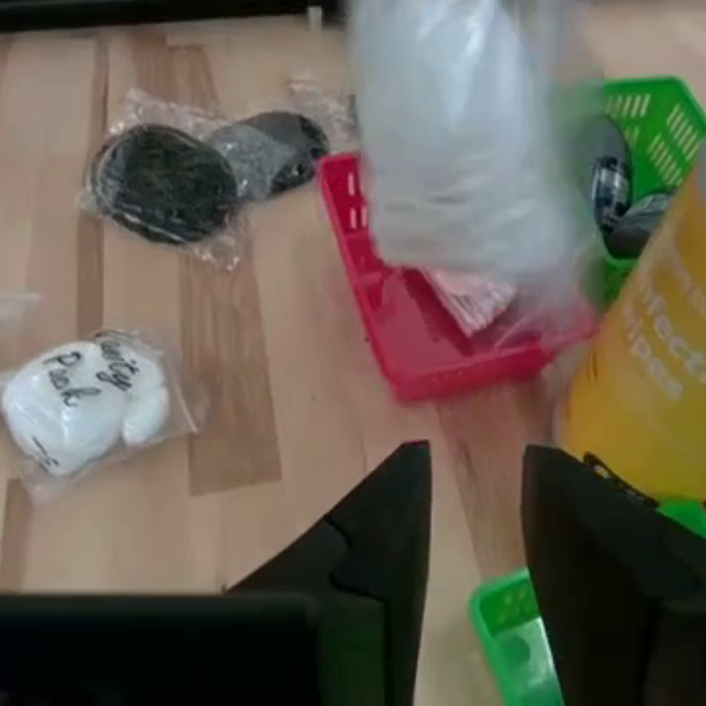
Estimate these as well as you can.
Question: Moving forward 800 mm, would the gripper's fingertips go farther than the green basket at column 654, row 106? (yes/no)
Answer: Yes.

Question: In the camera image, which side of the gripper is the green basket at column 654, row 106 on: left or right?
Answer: Right.

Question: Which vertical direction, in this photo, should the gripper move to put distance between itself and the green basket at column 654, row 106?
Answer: Down.

